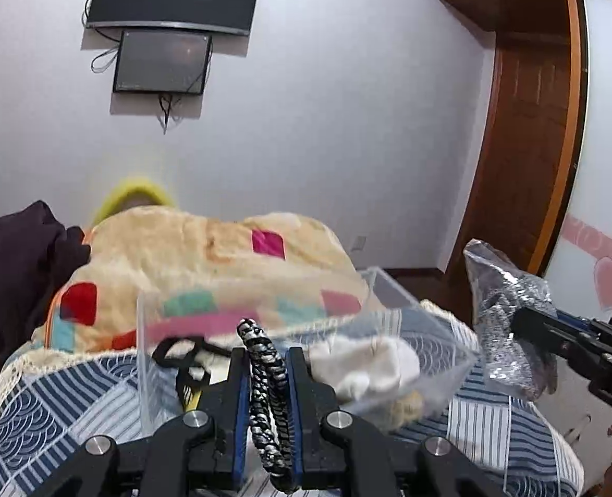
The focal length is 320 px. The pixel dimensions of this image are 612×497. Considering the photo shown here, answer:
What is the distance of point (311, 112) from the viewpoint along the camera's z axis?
1.535 meters

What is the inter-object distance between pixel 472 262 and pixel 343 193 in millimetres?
1657

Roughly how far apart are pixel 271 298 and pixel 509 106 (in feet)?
7.653

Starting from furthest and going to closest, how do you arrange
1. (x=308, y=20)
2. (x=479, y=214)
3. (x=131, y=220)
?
(x=479, y=214)
(x=308, y=20)
(x=131, y=220)

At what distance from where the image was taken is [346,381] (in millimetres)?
222

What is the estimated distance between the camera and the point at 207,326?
28.9cm

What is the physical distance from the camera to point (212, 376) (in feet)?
0.725

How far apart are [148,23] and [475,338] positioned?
1501 mm

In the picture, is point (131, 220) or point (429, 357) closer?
point (429, 357)

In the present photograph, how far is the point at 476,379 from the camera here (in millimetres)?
303

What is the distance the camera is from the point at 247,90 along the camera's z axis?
4.460 feet

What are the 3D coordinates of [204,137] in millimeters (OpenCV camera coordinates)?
(-456, -521, 1368)

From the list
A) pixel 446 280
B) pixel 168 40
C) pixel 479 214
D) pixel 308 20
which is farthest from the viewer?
pixel 446 280

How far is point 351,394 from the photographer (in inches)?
8.20

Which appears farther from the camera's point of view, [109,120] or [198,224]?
[109,120]

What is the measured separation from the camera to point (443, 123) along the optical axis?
191.5cm

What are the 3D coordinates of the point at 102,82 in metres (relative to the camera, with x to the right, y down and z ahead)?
(-0.849, -0.757, 1.055)

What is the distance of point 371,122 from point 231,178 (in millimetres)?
848

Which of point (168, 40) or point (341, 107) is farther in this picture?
point (341, 107)

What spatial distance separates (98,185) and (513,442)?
1.605m

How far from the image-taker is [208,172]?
1444mm

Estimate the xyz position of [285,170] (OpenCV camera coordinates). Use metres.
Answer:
(-0.097, -0.400, 1.609)

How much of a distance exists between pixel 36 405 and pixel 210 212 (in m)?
1.401
